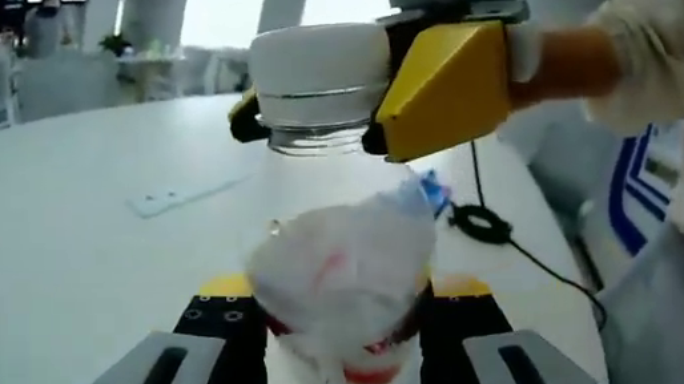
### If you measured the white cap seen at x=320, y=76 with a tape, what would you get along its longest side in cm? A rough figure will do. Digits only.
4

